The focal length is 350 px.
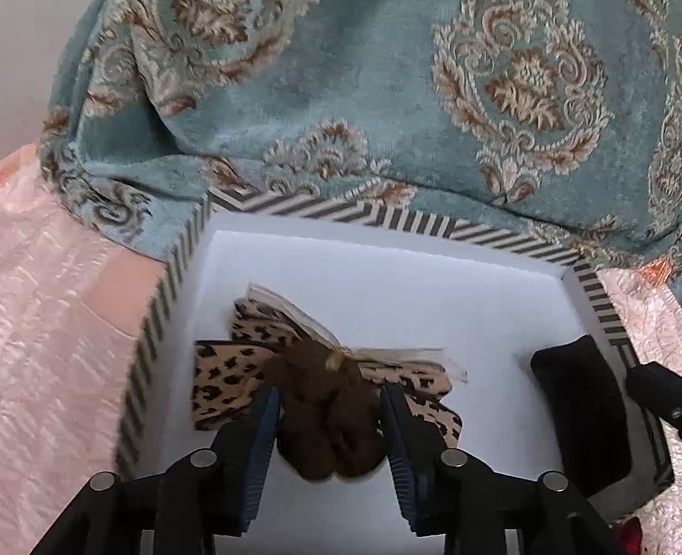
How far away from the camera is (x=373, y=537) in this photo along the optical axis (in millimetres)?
125

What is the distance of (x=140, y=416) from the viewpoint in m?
0.12

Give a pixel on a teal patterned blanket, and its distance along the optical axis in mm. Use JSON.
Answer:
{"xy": [386, 67], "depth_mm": 260}

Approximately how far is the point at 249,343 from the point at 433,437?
0.11 metres

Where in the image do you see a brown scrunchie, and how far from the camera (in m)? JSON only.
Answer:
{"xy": [324, 409], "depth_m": 0.117}

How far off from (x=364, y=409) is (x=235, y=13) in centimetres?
33.4

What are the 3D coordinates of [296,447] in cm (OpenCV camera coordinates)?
(-1.5, 5.8, 10.7)

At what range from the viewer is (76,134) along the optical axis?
0.763 feet

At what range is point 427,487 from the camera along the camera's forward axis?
0.224ft

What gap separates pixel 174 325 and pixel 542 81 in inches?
14.93

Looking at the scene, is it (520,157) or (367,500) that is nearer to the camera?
(367,500)

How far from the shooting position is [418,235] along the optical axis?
10.16 inches

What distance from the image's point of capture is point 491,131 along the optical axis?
0.28m

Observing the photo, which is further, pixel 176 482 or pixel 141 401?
pixel 141 401

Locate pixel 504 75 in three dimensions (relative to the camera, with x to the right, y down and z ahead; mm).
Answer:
(156, -196, 263)

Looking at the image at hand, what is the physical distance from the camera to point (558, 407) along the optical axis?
0.18 metres

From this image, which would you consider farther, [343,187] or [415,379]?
[343,187]

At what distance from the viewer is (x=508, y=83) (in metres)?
0.27

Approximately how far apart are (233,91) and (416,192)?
0.609 feet
